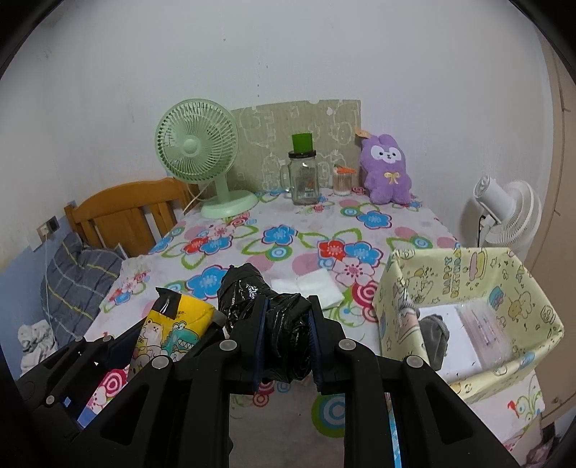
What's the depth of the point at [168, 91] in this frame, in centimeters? Looks like 53.4 cm.
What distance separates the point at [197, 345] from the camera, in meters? Depth: 0.105 m.
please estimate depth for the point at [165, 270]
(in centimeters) The depth is 39.8 cm.
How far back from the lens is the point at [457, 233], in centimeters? That's 70.9 cm.
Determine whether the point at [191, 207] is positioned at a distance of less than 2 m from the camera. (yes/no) yes
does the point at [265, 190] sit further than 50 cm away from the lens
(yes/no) yes
